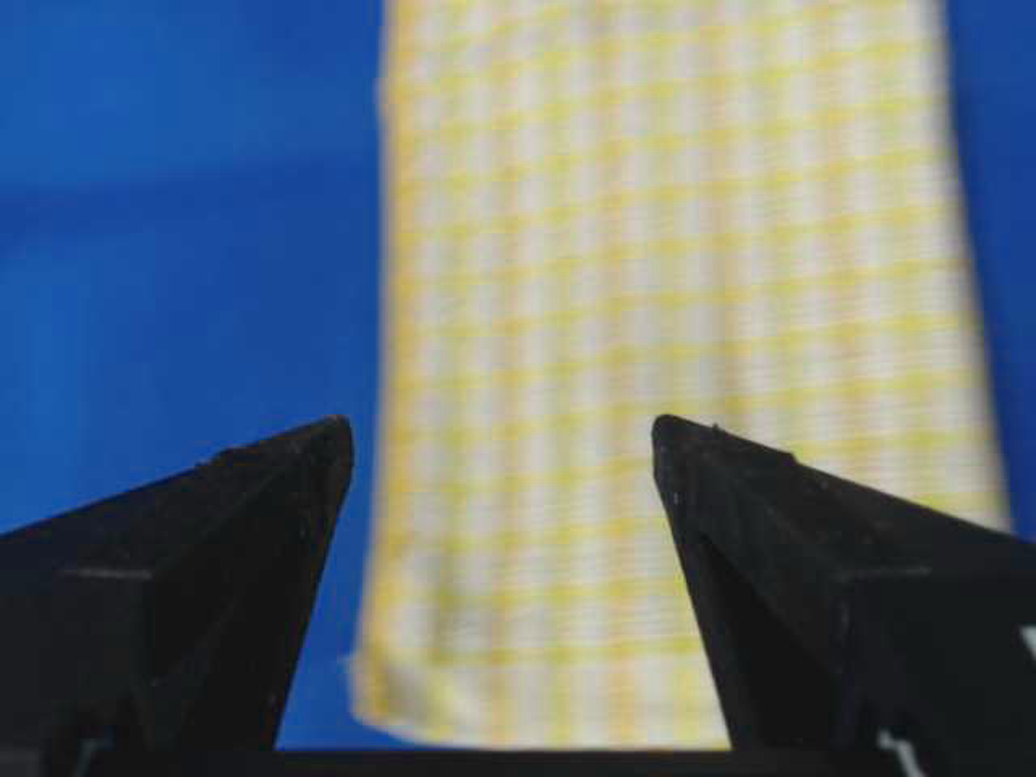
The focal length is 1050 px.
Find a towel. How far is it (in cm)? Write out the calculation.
Position in the image: (682, 322)
Edges: (384, 373), (985, 373)
Apparent span = 985 - 384 = 601 px
Real span ≈ 14.0 cm
Distance = focal length × real span / apparent span = 1050 × 14.0 / 601 = 24.5 cm
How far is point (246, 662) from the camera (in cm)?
12.1
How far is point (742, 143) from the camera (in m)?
0.254
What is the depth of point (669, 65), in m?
0.263
